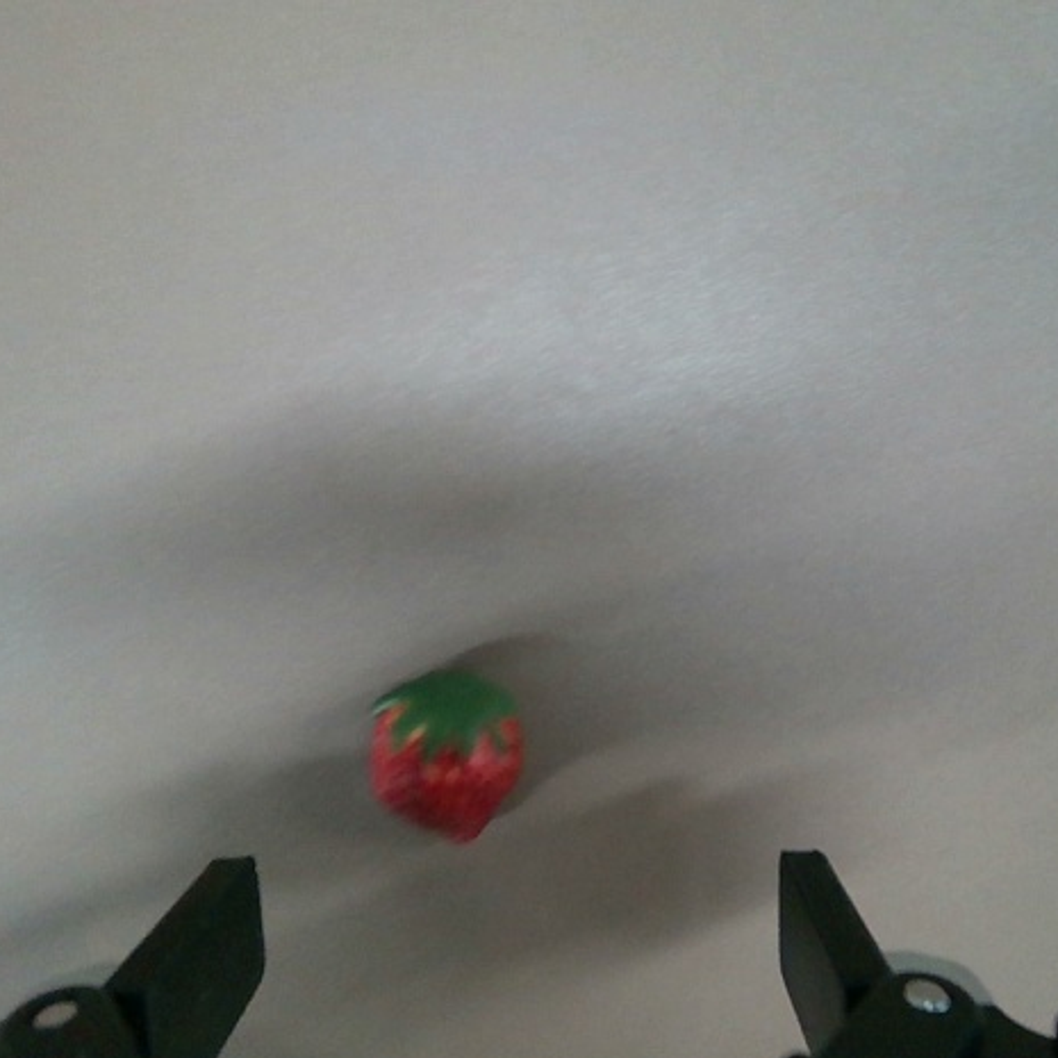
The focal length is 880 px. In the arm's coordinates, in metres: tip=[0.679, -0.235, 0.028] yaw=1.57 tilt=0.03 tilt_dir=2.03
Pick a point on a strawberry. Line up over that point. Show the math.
Strawberry: pixel (449, 754)
Spot straight below the gripper: (524, 804)
Gap right in the picture ≈ -0.014 m
Gap up in the picture ≈ 0.019 m
Picture right, in the arm's axes = (cos(yaw), sin(yaw)) = (cos(1.57), sin(1.57)) = (0.001, 1.000)
Picture up, in the arm's axes = (-sin(yaw), cos(yaw)) = (-1.000, 0.001)
Move = gap right × picture right + gap up × picture up = -0.014 × (0.001, 1.000) + 0.019 × (-1.000, 0.001) = (-0.019, -0.014) m
Goal = tip + move = (0.679, -0.235) + (-0.019, -0.014) = (0.660, -0.249) m
Length of the move = √((-0.019)² + (-0.014)²) = 0.024 m
Lined up before moving (within 0.02 m)? 0.024 ≥ 0.02, so no
